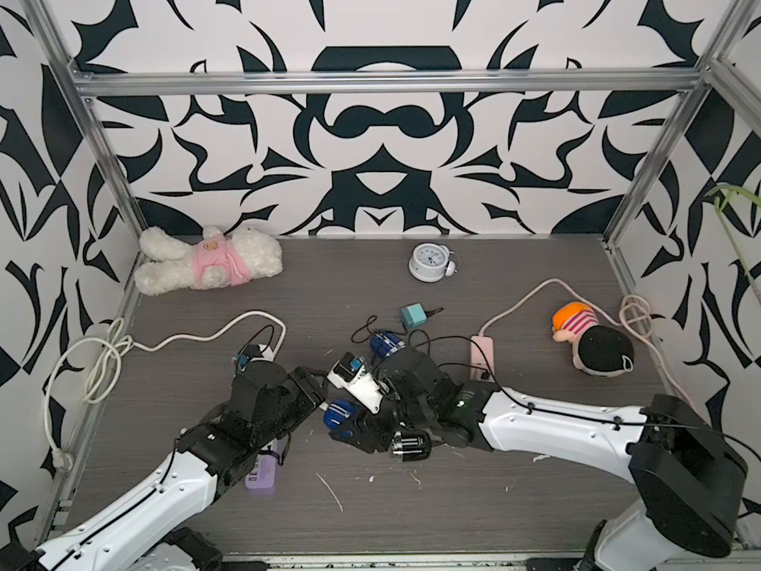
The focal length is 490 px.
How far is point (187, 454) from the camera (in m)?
0.58
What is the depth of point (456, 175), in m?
1.13
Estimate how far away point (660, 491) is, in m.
0.44
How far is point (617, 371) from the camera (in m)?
0.92
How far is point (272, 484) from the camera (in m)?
0.83
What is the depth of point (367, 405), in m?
0.72
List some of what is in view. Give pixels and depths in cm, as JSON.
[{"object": "teal usb charger plug", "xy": [415, 314], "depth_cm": 105.1}, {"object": "blue electric shaver white stripes", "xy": [336, 413], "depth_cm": 79.2}, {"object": "white plush toy pink outfit", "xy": [168, 264], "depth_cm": 103.3}, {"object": "green plastic hanger", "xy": [719, 204], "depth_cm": 88.8}, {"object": "small white alarm clock", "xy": [428, 261], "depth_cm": 112.6}, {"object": "purple power strip", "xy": [263, 474], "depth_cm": 83.7}]
